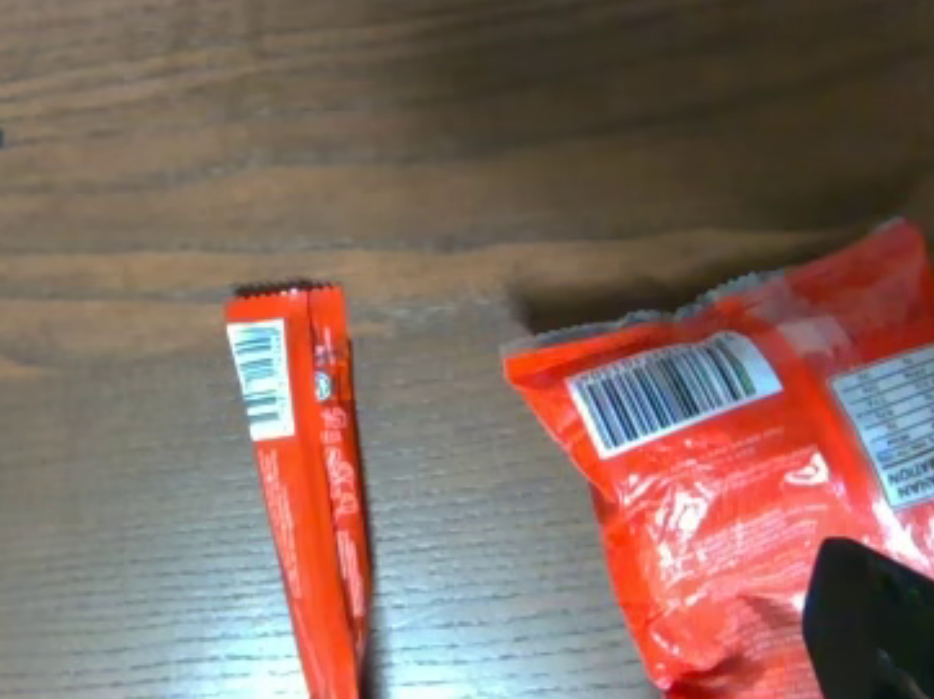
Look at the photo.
What's the straight-line gap from fingertip to the red packet @ column 287, row 323? Give it in cm. Roughly is fine. Answer: Estimated at 15 centimeters.
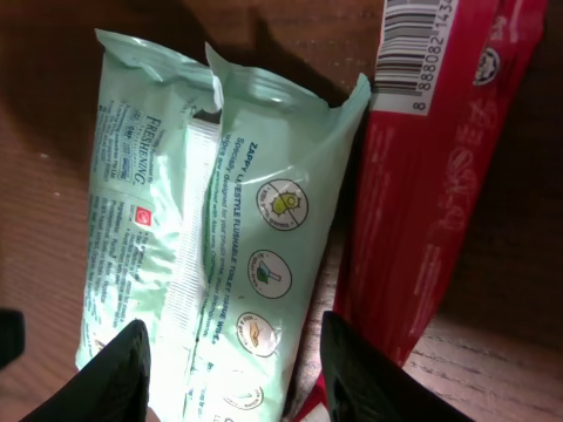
What's the straight-line gap from fingertip to the pale green packet @ column 154, row 148? Give it in cm. Roughly is fine. Answer: Estimated at 6 centimeters.
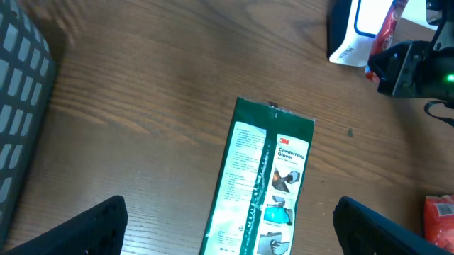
What's the straight-line gap from fingertip to the pale green packet @ column 252, row 212? Give it in cm. Roughly is fine. Answer: Estimated at 27 centimeters.
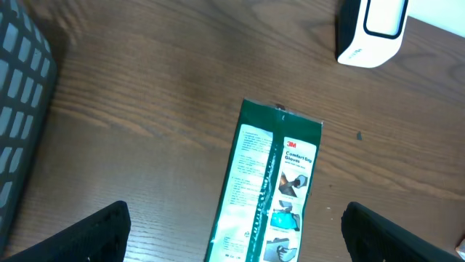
What's the straight-line gap from fingertip to the pale green packet @ column 260, row 212? Give it in cm. Roughly is fine. Answer: Estimated at 27 centimeters.
